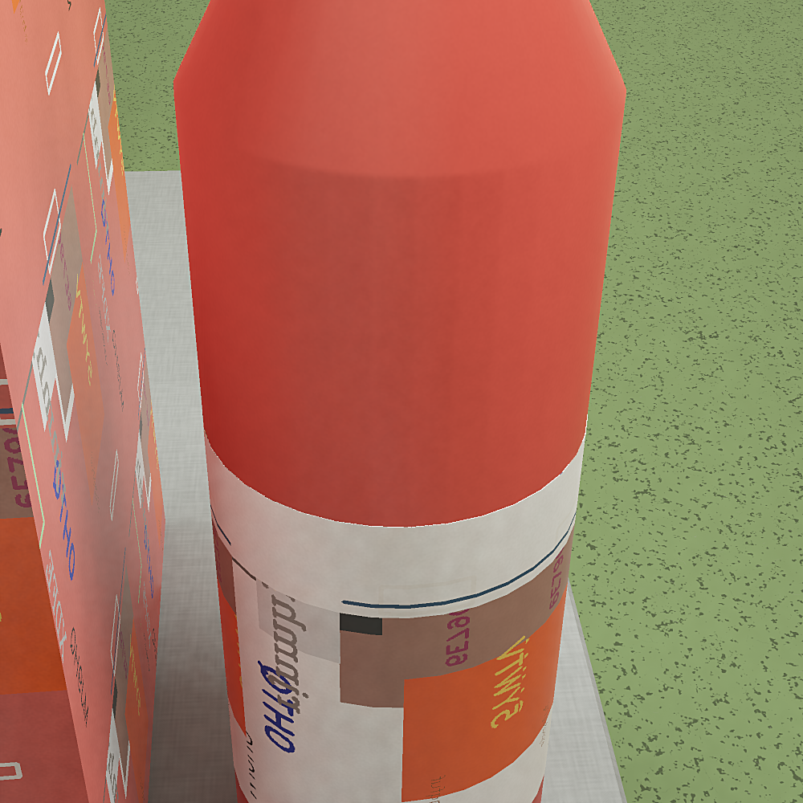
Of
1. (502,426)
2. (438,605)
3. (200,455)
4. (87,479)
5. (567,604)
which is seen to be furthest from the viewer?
(200,455)

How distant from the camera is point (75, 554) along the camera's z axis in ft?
0.917

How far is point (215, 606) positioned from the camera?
463 mm

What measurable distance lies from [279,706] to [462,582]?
62mm

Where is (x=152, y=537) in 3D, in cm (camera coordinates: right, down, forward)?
(-8.6, 4.7, 44.8)

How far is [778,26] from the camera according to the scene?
308.5cm

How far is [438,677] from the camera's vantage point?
0.289 metres

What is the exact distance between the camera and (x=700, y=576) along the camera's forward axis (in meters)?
1.515

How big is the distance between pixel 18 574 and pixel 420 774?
11.5cm

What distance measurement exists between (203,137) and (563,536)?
123 millimetres

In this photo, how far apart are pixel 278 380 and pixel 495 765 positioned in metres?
0.124

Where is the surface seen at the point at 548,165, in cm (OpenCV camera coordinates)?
(2.6, -4.1, 22.6)

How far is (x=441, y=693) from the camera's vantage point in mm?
293

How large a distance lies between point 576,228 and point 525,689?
0.123 metres

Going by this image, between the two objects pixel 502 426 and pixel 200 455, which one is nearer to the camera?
pixel 502 426

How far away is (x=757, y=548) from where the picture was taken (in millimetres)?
1556

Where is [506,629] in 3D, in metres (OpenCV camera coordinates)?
(0.023, 0.051, 0.290)

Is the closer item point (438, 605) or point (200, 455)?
point (438, 605)

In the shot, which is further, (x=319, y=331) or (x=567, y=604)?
(x=567, y=604)

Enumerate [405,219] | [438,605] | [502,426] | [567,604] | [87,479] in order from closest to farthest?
[405,219] < [502,426] < [438,605] < [87,479] < [567,604]

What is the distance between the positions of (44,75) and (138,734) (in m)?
0.197

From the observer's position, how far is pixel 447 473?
0.256 metres

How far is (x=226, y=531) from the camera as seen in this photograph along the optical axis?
0.291m
